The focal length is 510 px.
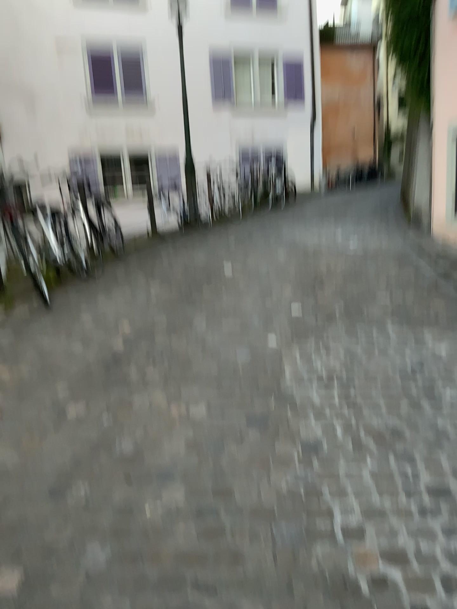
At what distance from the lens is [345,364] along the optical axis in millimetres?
3062

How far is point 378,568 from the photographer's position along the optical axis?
1.58m

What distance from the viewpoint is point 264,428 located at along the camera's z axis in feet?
7.89

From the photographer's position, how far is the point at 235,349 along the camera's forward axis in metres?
3.34

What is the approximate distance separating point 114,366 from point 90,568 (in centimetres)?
159

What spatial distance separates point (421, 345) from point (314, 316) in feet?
2.82

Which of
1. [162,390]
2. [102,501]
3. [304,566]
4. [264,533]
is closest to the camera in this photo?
[304,566]

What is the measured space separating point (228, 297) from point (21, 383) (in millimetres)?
1981

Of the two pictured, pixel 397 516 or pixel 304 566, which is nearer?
pixel 304 566

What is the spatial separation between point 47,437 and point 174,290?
244 cm

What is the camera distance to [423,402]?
2557 mm

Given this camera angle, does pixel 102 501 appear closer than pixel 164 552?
No

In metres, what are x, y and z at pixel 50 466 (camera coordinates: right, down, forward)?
(-0.76, 0.72, 2.16)

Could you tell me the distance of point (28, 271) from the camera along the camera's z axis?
4309 millimetres

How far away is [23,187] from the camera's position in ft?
14.2

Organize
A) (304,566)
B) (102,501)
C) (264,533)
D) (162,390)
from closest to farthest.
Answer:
(304,566) → (264,533) → (102,501) → (162,390)

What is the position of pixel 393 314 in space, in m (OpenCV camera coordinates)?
(1.27, 0.12, 3.89)

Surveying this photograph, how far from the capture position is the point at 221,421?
2486mm

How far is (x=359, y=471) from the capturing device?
6.70 feet

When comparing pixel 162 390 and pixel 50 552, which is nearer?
pixel 50 552

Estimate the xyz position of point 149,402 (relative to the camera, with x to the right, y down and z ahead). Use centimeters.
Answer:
(-41, 55, 269)

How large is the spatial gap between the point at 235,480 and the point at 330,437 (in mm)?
516

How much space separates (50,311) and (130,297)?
27.6 inches
